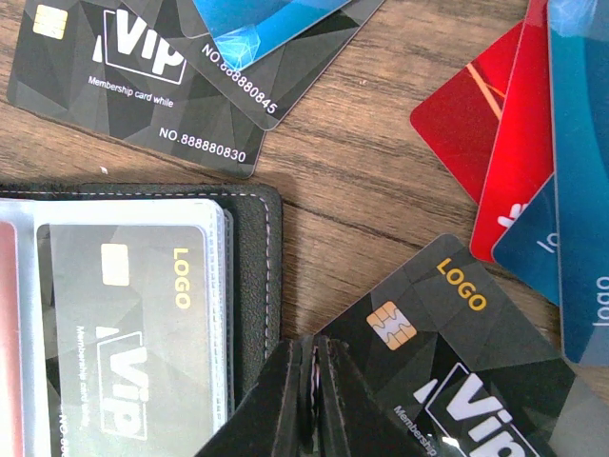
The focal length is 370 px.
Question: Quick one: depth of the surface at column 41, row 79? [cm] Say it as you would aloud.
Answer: Eleven centimetres

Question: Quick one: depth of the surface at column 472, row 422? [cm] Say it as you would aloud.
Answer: Nine centimetres

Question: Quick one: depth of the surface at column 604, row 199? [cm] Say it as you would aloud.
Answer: Eight centimetres

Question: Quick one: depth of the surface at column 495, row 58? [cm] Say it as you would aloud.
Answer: Nine centimetres

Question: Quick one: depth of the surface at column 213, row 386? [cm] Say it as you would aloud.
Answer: Nine centimetres

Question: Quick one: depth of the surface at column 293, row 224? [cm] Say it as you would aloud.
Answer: Ten centimetres

